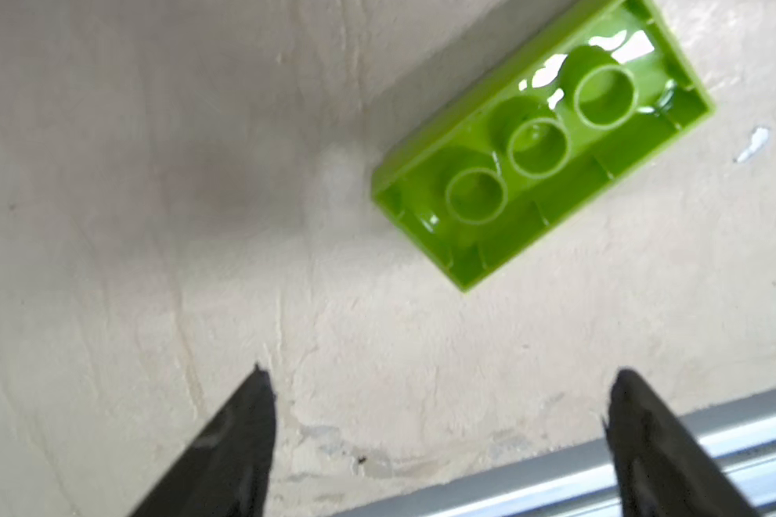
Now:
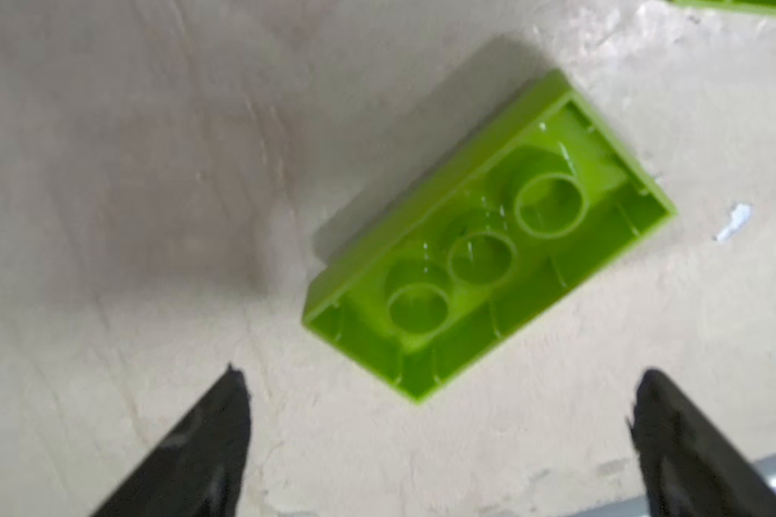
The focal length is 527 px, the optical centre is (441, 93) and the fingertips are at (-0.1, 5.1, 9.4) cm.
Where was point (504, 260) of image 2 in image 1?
[559, 149]
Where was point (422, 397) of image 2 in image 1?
[469, 287]
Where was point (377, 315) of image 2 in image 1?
[434, 203]
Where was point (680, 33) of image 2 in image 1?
out of view
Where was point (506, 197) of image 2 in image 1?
[567, 86]
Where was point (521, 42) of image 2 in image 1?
out of view
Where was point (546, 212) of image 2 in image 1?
[599, 106]
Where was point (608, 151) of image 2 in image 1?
[661, 46]
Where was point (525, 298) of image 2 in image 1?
[573, 190]
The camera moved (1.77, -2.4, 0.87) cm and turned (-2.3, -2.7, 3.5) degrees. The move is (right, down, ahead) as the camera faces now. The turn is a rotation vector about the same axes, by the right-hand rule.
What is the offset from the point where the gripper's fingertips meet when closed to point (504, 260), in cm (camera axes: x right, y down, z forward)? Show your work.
In image 1: (559, 149)
Lens distortion: small
Corrected for the turn = (559, 149) rotated by (2.3, 2.7, -3.5) degrees = (588, 120)
Shift in y = 120 - 260 = -140 px
Pixels from centre = 120 - 93 = 27 px
Depth = (focal length × move down - pixels from centre × move ahead) / shift = (527 × (-2.4) - 27 × 0.87) / (-140) = (-1264.8 - 23.49) / (-140) = -1288.29 / (-140) = 9.2 cm
Right of the camera ≈ 1.1 cm
Down from the camera ≈ 2.7 cm
Offset = (right, down, depth) - fingertips = (1.1, 2.7, 9.2) - (-0.1, 5.1, 9.4) = (1.2, -2.4, -0.2) cm
Between the fingers? no
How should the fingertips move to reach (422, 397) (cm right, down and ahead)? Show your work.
In image 1: (469, 287)
Lens distortion: small
Corrected for the turn = (469, 287) rotated by (2.3, 2.7, -3.5) degrees = (504, 261)
Shift in y = 261 - 397 = -136 px
Pixels from centre = 261 - 93 = 168 px
Depth = (focal length × move down - pixels from centre × move ahead) / shift = (527 × (-2.4) - 168 × 0.87) / (-136) = (-1264.8 - 146.16) / (-136) = -1410.96 / (-136) = 10.4 cm
Right of the camera ≈ -0.4 cm
Down from the camera ≈ 5.6 cm
Offset = (right, down, depth) - fingertips = (-0.4, 5.6, 10.4) - (-0.1, 5.1, 9.4) = (-0.3, 0.5, 1.0) cm
Between the fingers? maybe
